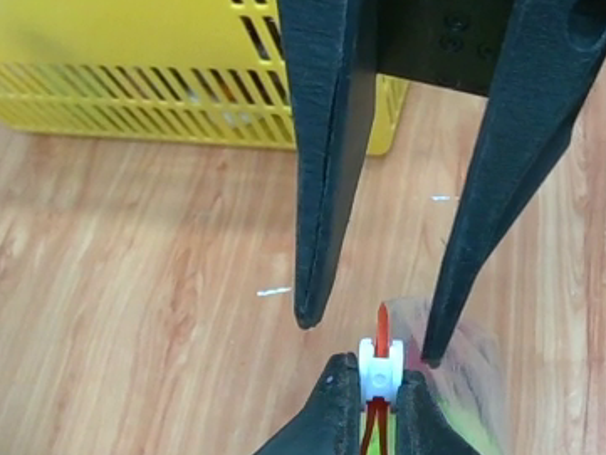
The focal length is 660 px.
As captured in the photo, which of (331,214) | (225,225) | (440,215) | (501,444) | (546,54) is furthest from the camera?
(225,225)

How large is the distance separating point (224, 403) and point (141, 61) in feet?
0.81

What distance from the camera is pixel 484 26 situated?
0.527 ft

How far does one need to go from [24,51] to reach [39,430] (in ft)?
0.92

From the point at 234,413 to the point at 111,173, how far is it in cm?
26.6

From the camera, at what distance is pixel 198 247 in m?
0.54

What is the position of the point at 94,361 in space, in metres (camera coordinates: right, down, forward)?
(-0.157, 0.103, 0.512)

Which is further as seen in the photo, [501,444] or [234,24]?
[234,24]

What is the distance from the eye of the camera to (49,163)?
64.4 cm

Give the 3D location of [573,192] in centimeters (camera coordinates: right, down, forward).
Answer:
(19.6, -2.6, 46.2)

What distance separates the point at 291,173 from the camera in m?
0.55

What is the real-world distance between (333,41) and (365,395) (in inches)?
2.71

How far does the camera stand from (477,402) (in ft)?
1.29

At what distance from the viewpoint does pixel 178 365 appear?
0.49 m

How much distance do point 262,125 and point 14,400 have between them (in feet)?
0.93

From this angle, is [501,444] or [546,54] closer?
[546,54]

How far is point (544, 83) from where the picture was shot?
0.402 feet

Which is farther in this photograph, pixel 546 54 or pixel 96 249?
pixel 96 249

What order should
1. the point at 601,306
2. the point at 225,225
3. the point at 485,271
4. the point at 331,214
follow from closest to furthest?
1. the point at 331,214
2. the point at 601,306
3. the point at 485,271
4. the point at 225,225

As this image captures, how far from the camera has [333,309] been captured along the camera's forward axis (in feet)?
1.55

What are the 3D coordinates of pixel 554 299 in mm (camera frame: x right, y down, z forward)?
(170, 48, 424)

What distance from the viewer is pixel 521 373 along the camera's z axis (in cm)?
40.5

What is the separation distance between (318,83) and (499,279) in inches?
13.50
